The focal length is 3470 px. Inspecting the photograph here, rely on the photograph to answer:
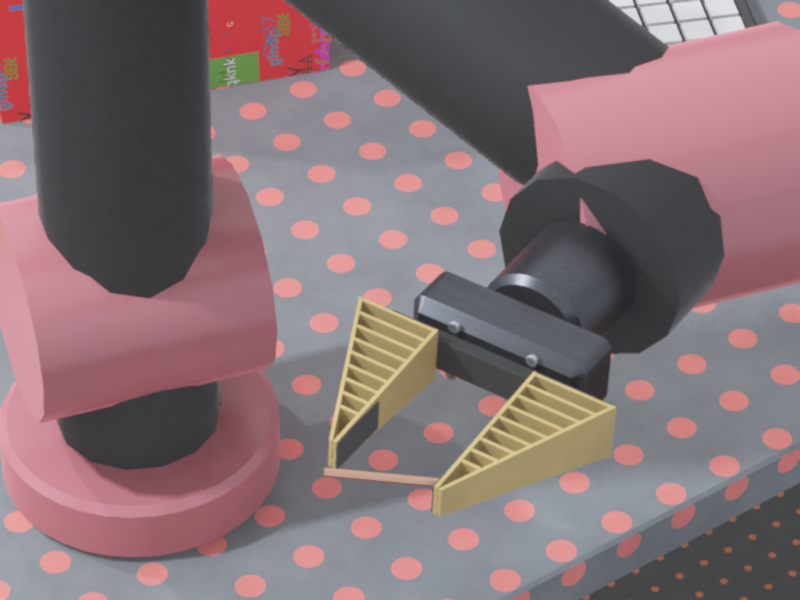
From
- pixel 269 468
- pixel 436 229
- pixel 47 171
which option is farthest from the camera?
pixel 436 229

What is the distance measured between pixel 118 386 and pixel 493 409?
0.744 ft

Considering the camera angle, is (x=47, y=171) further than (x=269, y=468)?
No

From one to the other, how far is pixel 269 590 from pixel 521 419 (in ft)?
1.39

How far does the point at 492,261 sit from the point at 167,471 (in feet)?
0.84

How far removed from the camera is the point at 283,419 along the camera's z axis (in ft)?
5.78

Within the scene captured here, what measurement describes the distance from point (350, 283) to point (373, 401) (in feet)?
1.86

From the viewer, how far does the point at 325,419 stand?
1.76m

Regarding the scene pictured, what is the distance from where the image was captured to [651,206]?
1332 mm

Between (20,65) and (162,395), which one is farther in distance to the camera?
(20,65)

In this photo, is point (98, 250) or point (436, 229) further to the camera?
point (436, 229)

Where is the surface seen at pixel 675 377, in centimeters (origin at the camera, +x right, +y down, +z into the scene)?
(14.2, 4.0, 178.6)

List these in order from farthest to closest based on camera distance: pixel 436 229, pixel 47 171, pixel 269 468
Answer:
pixel 436 229 → pixel 269 468 → pixel 47 171

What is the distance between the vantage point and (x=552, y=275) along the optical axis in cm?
131.6

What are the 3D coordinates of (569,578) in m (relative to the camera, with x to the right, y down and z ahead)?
(0.083, 0.136, 1.691)

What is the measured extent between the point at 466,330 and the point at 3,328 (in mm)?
443

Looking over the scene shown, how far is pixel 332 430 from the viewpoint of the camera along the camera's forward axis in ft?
4.15

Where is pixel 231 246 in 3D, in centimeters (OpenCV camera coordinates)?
(-7.9, -2.5, 162.2)

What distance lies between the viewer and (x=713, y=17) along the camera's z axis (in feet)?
6.53

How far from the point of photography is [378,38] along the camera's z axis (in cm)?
138.9

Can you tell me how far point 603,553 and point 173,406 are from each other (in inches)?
8.76

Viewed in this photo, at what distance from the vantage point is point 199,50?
5.036 feet

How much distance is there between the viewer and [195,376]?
5.399 feet
